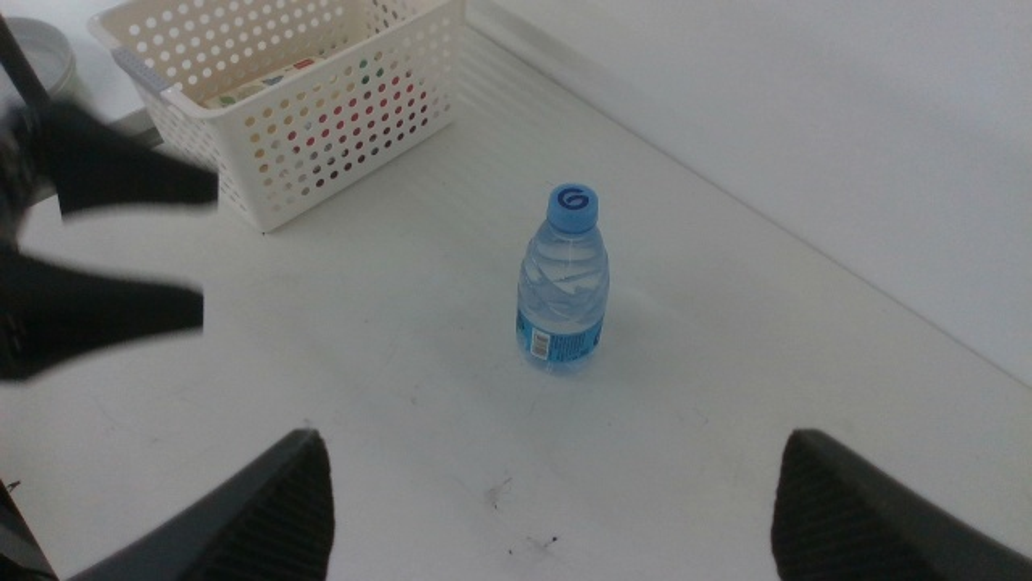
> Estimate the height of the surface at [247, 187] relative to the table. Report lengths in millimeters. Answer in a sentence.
Measured up from the table, the surface at [247, 187] is at 63 mm.
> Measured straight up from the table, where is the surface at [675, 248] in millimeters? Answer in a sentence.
The surface at [675, 248] is 0 mm above the table.
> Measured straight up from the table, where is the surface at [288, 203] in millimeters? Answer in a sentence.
Relative to the table, the height of the surface at [288, 203] is 21 mm.
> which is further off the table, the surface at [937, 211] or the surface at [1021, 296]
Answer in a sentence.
The one that's higher is the surface at [937, 211].
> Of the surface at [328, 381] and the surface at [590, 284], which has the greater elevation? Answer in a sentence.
Of the surface at [328, 381] and the surface at [590, 284], the surface at [590, 284] is higher.
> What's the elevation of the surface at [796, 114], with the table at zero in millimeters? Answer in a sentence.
Relative to the table, the height of the surface at [796, 114] is 102 mm.
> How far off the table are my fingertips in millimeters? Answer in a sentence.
To bring its tips level with the table, the hand must descend 381 mm.
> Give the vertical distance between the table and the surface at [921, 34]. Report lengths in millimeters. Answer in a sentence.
Relative to the table, the height of the surface at [921, 34] is 210 mm.
